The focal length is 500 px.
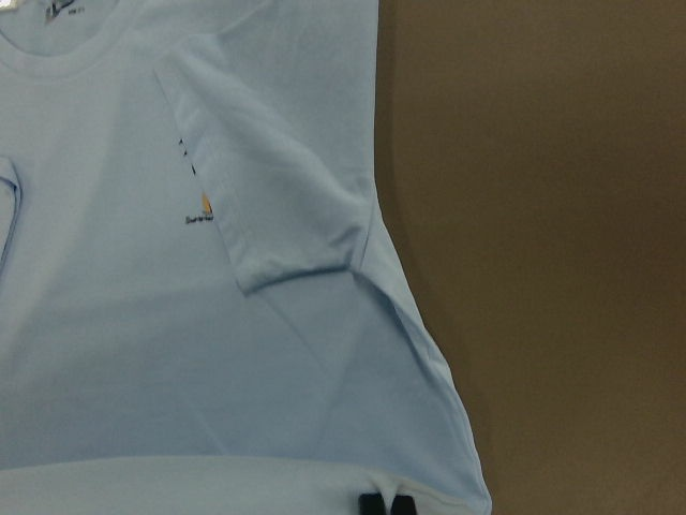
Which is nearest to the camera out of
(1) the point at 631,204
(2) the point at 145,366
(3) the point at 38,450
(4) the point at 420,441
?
(1) the point at 631,204

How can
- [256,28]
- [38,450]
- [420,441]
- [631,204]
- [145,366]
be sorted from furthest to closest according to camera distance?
[38,450]
[145,366]
[256,28]
[420,441]
[631,204]

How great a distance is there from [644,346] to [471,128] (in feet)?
0.55

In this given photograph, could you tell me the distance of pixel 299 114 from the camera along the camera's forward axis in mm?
336

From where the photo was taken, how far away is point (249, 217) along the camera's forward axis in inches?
13.59

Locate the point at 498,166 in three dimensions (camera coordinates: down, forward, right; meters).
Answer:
(-0.055, 0.309, 0.096)

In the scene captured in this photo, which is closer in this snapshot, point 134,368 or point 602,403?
point 602,403

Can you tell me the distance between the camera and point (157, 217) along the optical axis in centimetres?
36.3

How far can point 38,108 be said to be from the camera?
0.39 meters

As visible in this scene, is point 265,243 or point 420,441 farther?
point 265,243

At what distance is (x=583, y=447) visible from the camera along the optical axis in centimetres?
30.0

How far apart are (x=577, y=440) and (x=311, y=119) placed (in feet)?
0.86

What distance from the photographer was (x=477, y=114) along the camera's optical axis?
311 mm

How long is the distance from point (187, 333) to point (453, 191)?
21.2cm

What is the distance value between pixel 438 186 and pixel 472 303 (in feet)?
0.25

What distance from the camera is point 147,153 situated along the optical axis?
1.195ft

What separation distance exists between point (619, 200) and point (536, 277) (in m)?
0.07

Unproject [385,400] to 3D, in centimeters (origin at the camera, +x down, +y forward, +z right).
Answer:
(9.5, 32.6, 2.7)

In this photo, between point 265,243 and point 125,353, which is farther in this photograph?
point 125,353

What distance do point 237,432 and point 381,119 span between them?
23.8cm

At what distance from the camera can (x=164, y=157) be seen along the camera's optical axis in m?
0.36

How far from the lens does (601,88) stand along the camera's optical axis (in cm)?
29.4

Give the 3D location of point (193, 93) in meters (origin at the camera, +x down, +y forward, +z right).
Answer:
(-0.116, 0.355, -0.108)
